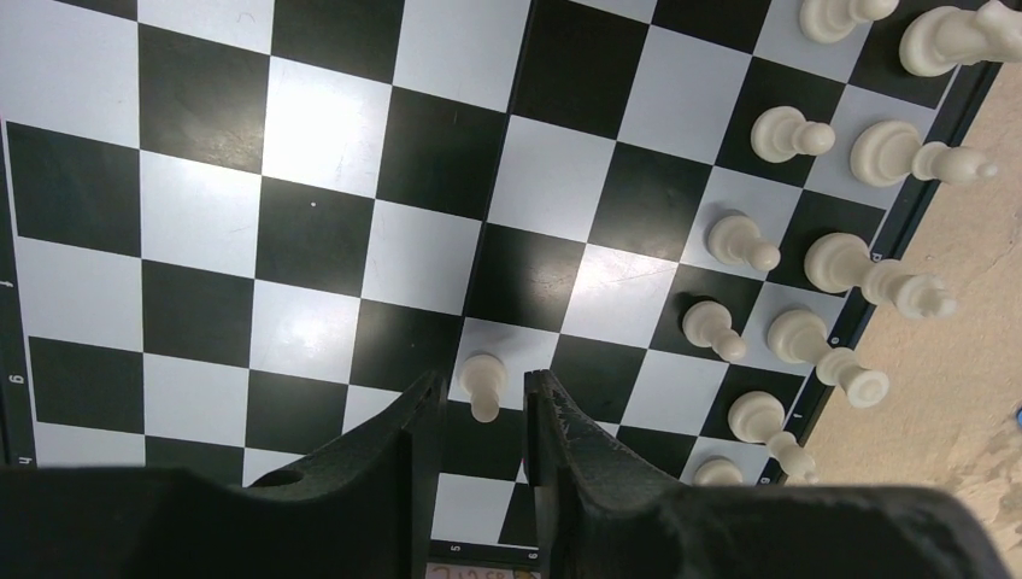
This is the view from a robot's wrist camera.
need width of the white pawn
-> 0.014 m
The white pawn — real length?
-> 0.022 m
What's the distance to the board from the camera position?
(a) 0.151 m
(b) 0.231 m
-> (a) 0.151 m
